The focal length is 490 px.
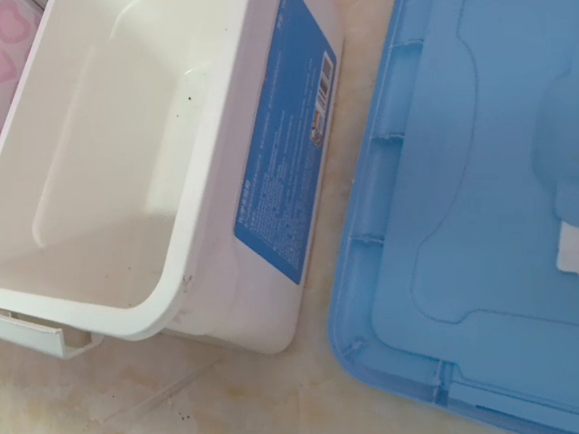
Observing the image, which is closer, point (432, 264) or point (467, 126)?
point (432, 264)

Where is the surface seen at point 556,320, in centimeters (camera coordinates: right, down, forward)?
(13.1, 5.1, 31.8)

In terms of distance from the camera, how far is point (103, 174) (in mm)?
444

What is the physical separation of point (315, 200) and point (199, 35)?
8.30 inches

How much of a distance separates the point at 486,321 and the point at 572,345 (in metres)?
0.04

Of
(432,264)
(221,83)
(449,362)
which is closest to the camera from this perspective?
(221,83)

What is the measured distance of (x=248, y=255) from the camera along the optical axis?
303 mm

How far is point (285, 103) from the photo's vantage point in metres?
0.35

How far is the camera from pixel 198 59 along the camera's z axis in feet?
1.68

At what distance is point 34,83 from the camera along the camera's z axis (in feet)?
1.26

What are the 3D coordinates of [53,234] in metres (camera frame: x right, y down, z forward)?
(-0.204, 0.015, 0.395)

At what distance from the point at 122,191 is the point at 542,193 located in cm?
32.4

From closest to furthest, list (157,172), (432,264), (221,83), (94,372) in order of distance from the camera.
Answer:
(221,83)
(432,264)
(94,372)
(157,172)

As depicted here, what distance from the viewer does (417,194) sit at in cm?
37.5

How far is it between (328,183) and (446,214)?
0.09 meters

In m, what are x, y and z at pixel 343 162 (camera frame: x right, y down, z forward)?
(0.037, -0.040, 0.416)

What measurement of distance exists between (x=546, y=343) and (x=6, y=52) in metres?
0.82

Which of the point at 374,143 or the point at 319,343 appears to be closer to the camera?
the point at 319,343

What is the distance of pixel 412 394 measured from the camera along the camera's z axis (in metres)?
0.32

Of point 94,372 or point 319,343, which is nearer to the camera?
point 319,343

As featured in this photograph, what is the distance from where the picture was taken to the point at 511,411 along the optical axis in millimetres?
308

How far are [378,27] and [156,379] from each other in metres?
0.34

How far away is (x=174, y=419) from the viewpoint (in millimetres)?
395
